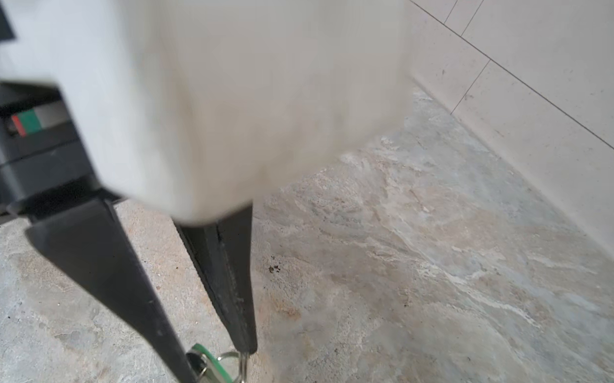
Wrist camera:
### I'd like to know the distance between point (600, 362) and point (485, 286). Use mm. A rough figure will do.
110mm

### I'd like the distance from the camera to point (454, 238). Use mm. A rough figure will do.
415mm

### Point (454, 238) to point (526, 262), how far (mm)? A rough figure will do.
81mm

### camera distance: point (289, 341) less than point (134, 356)? (yes/no)
no

### How far do you reckon point (160, 341) is from point (289, 341) (mm)? A rough figure will do.
202mm

### Tell which is farther away: point (526, 262) or point (160, 341).
point (526, 262)

### I'd like the distance from the camera to point (485, 286). Use mm. A rough figure will do.
382mm

